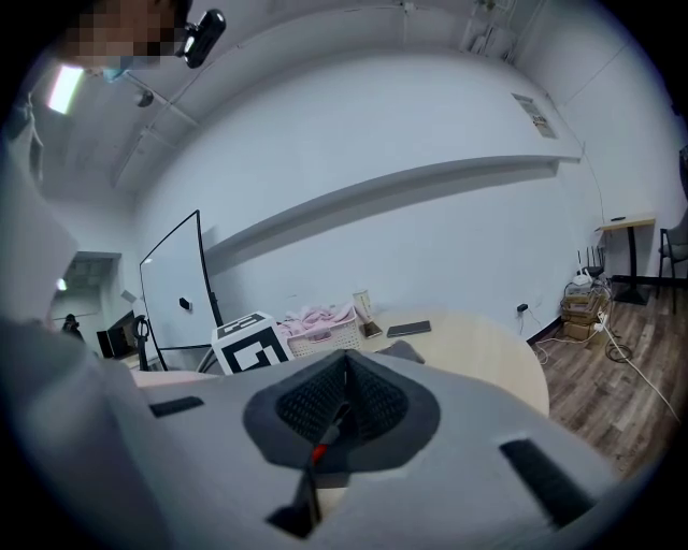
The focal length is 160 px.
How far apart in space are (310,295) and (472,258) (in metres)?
1.070

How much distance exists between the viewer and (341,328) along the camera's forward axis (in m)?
0.469

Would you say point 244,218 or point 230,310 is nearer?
point 244,218

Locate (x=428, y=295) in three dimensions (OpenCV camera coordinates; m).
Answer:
(0.504, 0.150, 0.924)

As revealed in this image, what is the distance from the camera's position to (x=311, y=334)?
0.461 metres

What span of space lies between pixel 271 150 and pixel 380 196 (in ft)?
2.600

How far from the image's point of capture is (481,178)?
2.769 ft

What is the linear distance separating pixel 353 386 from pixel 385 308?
0.910 meters

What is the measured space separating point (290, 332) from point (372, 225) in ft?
2.439

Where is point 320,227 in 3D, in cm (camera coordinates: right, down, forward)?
(-15.7, -27.9, 99.3)

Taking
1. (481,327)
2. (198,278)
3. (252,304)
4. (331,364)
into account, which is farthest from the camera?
(252,304)

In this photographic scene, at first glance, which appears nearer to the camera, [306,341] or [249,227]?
[306,341]

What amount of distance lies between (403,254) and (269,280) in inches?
35.24

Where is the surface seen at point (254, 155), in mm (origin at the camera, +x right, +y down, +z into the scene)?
(-643, -818, 907)

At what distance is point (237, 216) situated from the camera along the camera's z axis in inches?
36.33

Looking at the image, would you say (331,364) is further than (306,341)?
No

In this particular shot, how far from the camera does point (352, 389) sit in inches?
3.71

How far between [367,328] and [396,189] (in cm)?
82.6

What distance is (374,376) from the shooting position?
0.248 feet

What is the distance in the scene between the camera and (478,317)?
1.496 ft

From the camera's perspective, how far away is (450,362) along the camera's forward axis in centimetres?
32.0

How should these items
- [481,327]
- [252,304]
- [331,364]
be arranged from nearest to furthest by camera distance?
[331,364]
[481,327]
[252,304]

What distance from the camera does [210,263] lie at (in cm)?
110.8
